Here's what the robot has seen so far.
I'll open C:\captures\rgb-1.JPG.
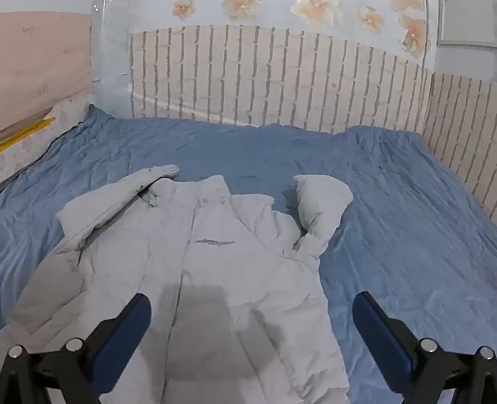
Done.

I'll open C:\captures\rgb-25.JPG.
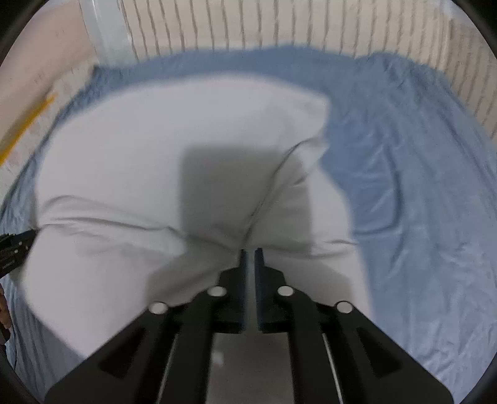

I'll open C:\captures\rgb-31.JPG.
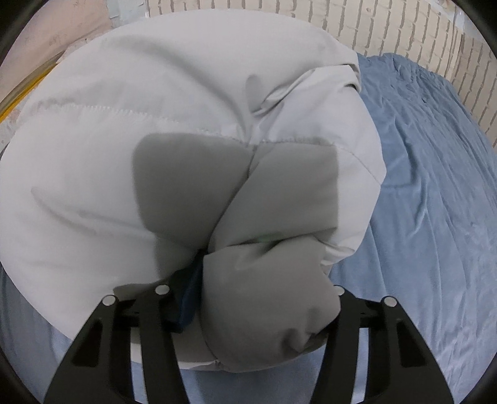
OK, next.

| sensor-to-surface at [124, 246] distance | 9 cm |
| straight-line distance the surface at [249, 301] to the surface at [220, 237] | 4 cm |
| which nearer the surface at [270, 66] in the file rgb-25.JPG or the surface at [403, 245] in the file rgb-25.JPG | The surface at [403, 245] in the file rgb-25.JPG |
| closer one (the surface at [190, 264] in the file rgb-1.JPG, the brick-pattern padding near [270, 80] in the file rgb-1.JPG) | The surface at [190, 264] in the file rgb-1.JPG |
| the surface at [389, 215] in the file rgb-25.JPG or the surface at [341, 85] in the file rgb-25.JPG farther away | The surface at [341, 85] in the file rgb-25.JPG |
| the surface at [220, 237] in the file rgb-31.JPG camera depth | 10 cm |
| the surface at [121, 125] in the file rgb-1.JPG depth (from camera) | 121 cm |
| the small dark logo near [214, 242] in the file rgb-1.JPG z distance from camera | 42 cm |
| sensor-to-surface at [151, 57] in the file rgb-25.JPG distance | 76 cm |
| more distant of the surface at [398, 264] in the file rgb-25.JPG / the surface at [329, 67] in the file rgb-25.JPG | The surface at [329, 67] in the file rgb-25.JPG |
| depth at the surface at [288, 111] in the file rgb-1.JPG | 131 cm |
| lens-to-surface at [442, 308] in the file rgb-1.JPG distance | 36 cm |
